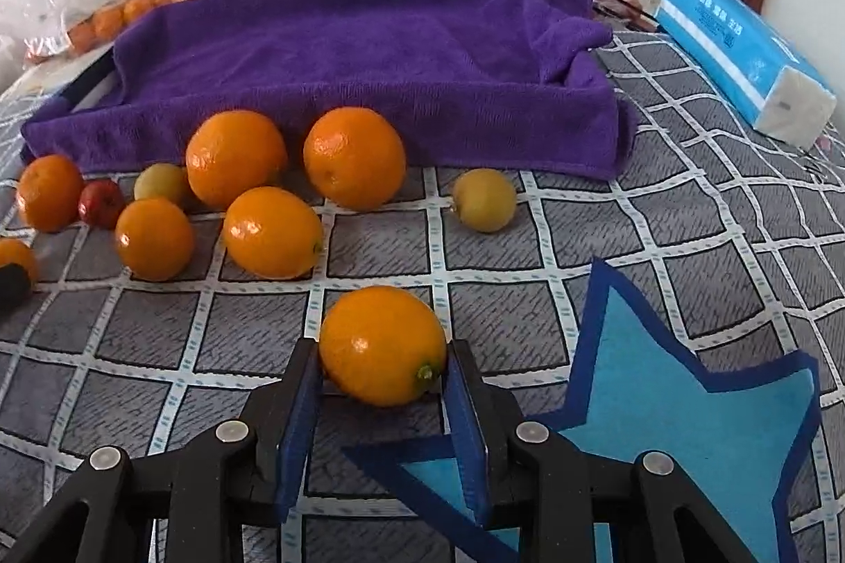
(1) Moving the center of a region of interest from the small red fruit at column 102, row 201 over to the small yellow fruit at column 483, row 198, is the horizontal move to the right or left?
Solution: Right.
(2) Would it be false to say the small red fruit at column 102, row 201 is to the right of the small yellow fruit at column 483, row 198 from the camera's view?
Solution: Yes.
